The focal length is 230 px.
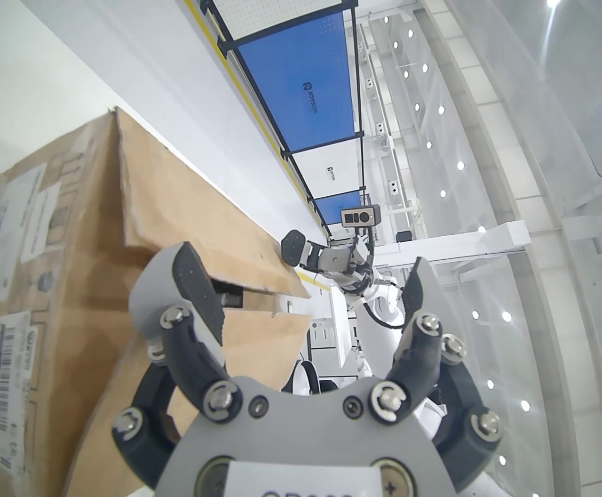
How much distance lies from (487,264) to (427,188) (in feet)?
7.851

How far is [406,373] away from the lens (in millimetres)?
66

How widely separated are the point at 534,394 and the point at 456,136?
560.1 centimetres

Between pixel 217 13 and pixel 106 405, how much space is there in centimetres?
252.0

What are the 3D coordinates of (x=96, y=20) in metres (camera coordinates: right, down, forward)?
(-0.866, -0.936, 0.797)

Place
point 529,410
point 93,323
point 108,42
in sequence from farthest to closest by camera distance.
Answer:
1. point 529,410
2. point 108,42
3. point 93,323

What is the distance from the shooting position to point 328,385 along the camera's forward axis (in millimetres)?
2302

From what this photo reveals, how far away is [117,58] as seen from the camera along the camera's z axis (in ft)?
2.924

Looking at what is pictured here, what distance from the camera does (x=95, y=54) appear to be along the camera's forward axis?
2.623 feet

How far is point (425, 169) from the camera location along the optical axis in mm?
6086

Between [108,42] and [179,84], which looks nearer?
[108,42]

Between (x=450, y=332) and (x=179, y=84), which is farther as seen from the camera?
(x=179, y=84)

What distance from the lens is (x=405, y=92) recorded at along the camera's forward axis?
6.154 m

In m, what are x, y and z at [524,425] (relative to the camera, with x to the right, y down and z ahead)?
(4.317, 3.514, 3.926)

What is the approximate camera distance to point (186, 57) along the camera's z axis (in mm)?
1368

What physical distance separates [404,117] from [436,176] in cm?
193.8

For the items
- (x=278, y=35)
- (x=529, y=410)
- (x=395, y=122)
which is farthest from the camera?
(x=395, y=122)

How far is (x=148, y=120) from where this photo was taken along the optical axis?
1.044 metres

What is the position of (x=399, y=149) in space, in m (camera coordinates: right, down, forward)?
(2.669, -2.855, 6.383)

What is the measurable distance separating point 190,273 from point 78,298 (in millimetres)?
75

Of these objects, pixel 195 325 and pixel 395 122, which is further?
pixel 395 122

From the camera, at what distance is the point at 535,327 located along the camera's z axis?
3901 mm

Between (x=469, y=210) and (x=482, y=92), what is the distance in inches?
96.64
